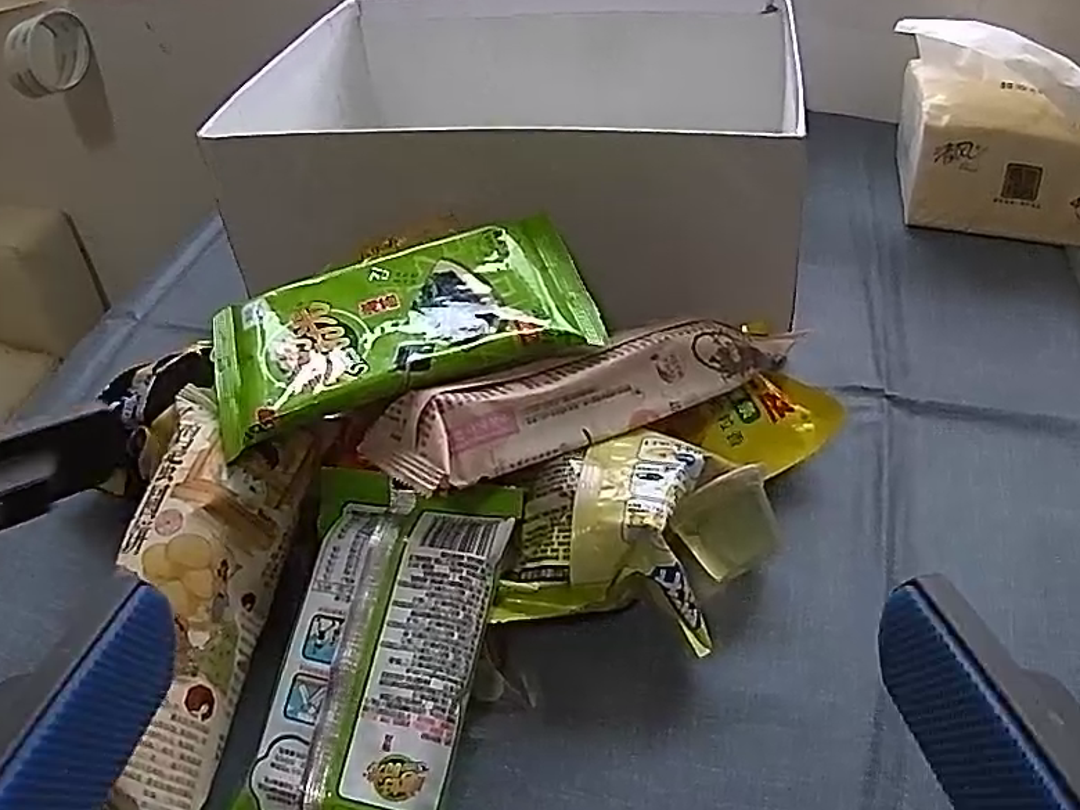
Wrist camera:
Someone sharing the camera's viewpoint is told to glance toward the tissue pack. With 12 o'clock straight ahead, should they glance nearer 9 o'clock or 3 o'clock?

3 o'clock

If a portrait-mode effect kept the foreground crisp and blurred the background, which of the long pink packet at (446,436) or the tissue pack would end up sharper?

The long pink packet

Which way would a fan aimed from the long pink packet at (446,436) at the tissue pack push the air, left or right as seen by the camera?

Right

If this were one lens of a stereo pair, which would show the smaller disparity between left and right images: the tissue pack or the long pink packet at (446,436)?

The tissue pack

